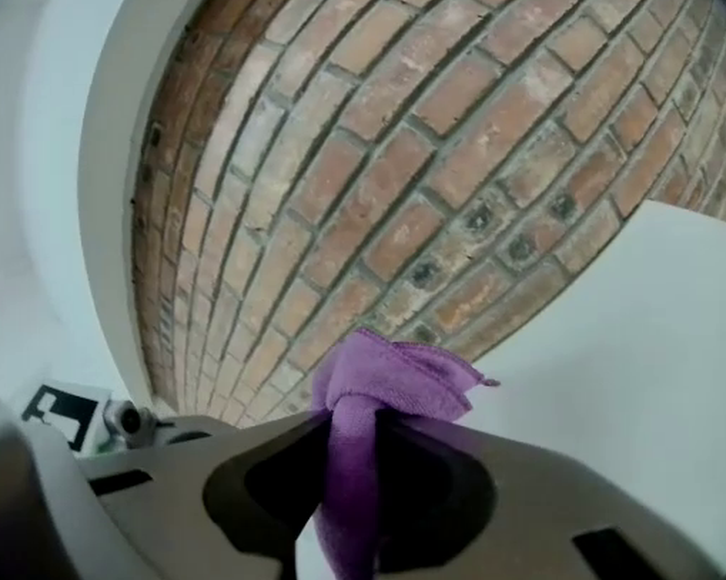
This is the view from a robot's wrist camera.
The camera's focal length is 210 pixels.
> How much extra distance from the camera does point x=365, y=311 have compared with point x=357, y=166?
A: 4.4 cm
B: 7.7 cm
B
> How much extra distance from the camera does point x=427, y=137 have compared with the cloth at x=375, y=378?
A: 19.7 cm
B: 7.0 cm
C: 11.7 cm
D: 4.2 cm
C
> How much extra distance from the camera does point x=420, y=251 have compared with point x=437, y=386?
A: 17.2 cm
B: 8.6 cm
A
> How much extra distance from the camera does point x=298, y=174 have compared with point x=341, y=480?
A: 9.4 cm
B: 32.7 cm
C: 17.5 cm
D: 61.0 cm
C
> How far are point x=357, y=166 and the cloth at x=375, y=378 from each other?
A: 23.6 cm
B: 15.7 cm
A
> If you measured straight from point x=365, y=311 to point x=437, y=386 with a ruler, what would you get?
A: 22.5 cm
B: 12.8 cm
A
